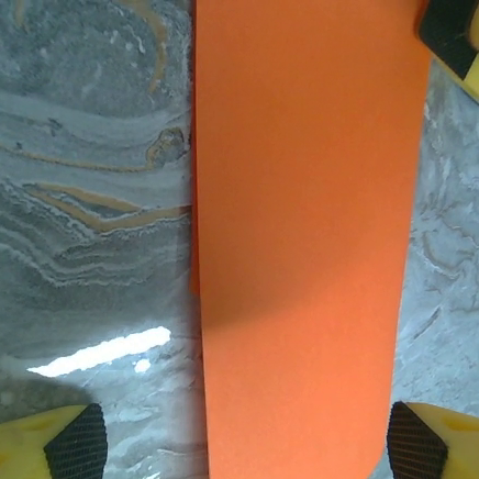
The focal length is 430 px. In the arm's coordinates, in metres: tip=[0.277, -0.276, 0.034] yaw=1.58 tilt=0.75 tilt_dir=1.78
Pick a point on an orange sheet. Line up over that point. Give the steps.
Orange sheet: at (312, 85)
Spot straight below the gripper: (186, 383)
Gap right in the image ~ 0.040 m
Gap up in the image ~ 0.072 m
Image right, in the arm's axes = (cos(yaw), sin(yaw)) = (cos(1.58), sin(1.58)) = (-0.009, 1.000)
Image up, in the arm's axes = (-sin(yaw), cos(yaw)) = (-1.000, -0.009)
Move = gap right * image right + gap up * image up = 0.040 * (-0.009, 1.000) + 0.072 * (-1.000, -0.009) = (-0.072, 0.039) m
Goal = tip + move = (0.277, -0.276) + (-0.072, 0.039) = (0.205, -0.237) m
Distance to move = sqrt((-0.072)**2 + 0.039**2) = 0.082 m
Already lined up (within 0.02 m)? 0.082 >= 0.02, so no
